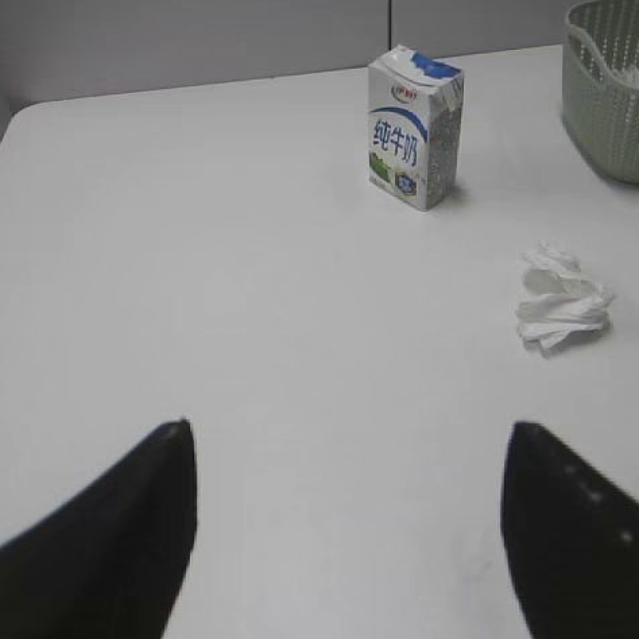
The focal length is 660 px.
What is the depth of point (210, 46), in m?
0.650
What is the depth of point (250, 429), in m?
0.389
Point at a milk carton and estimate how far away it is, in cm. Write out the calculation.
Position in the image: (415, 92)
Edges: (413, 205), (417, 53)
Span in pixels = √((417 − 413)² + (205 − 53)²) = 152 px
Real span ≈ 11.0 cm
Distance from the camera = focal length × real span ÷ span in pixels = 660 × 11.0 ÷ 152 = 47.8 cm
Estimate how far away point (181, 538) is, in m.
0.110
